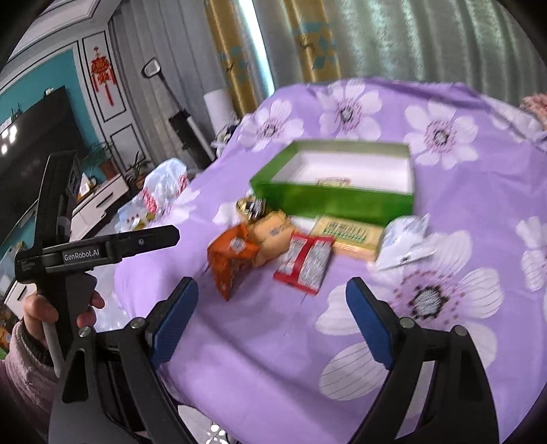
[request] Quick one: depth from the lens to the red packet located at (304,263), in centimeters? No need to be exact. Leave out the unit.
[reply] 25
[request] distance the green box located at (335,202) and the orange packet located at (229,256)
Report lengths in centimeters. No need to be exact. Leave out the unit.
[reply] 17
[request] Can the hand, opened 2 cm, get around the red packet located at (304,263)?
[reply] no
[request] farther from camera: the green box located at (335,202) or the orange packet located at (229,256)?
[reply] green box
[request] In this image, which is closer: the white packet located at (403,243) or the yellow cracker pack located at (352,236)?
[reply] white packet
